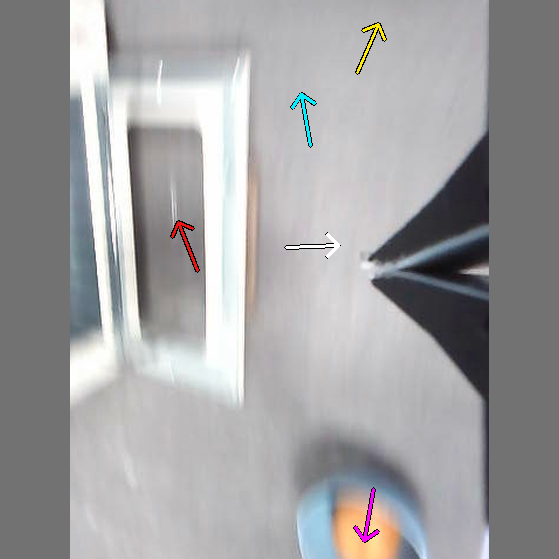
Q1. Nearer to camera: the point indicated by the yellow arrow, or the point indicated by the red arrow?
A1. point indicated by the yellow arrow

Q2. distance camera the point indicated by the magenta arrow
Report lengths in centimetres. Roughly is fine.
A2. 47

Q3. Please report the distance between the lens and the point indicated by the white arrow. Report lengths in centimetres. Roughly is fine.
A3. 45

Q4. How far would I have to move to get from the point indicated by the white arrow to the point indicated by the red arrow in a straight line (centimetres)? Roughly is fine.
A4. 17

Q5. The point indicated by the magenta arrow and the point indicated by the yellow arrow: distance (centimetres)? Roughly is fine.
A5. 42

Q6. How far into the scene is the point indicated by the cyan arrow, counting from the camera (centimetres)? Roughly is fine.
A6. 43

